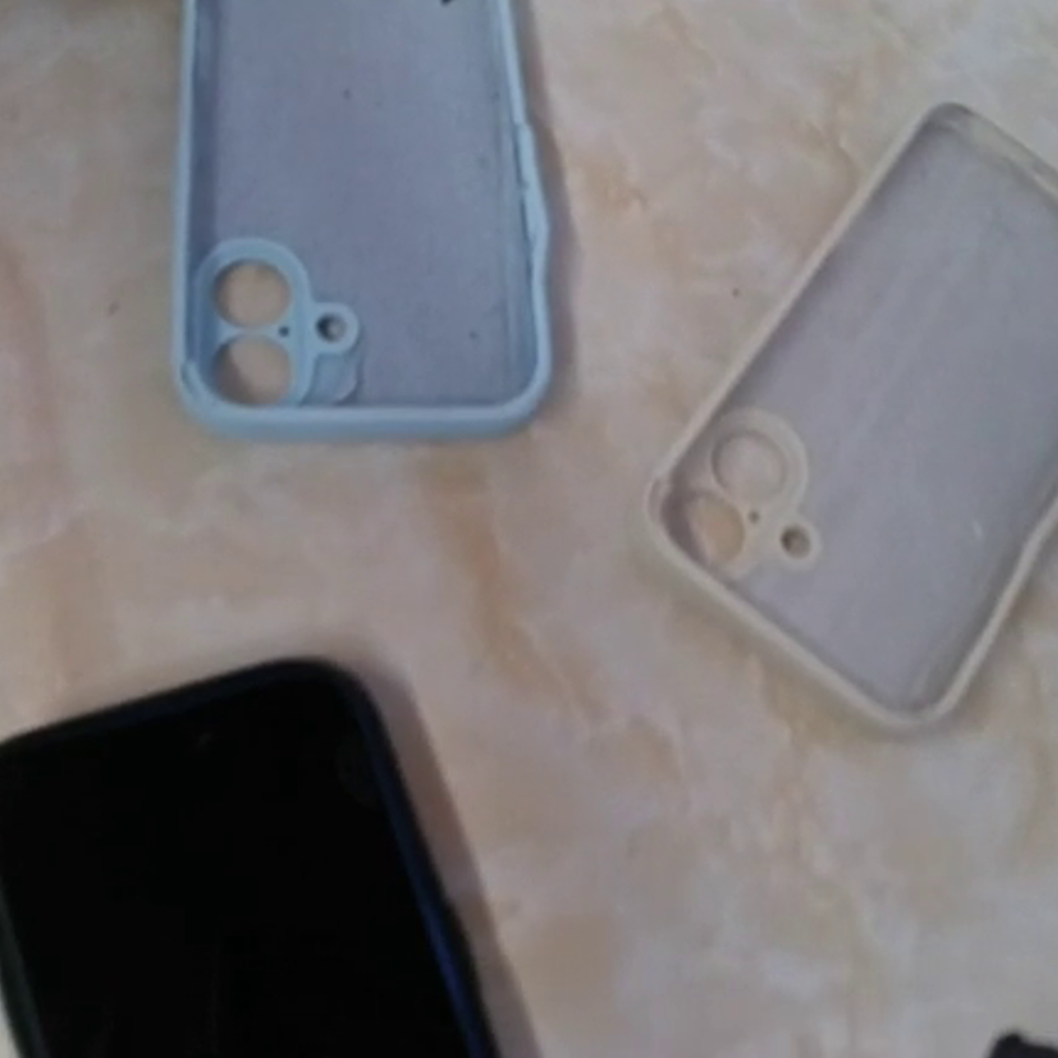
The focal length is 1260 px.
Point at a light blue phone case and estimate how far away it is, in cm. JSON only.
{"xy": [357, 151], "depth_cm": 27.1}
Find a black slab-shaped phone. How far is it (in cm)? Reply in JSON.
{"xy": [210, 899], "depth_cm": 20.5}
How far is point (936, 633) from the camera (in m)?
0.244
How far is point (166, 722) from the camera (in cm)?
21.5
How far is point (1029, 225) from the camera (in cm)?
28.6
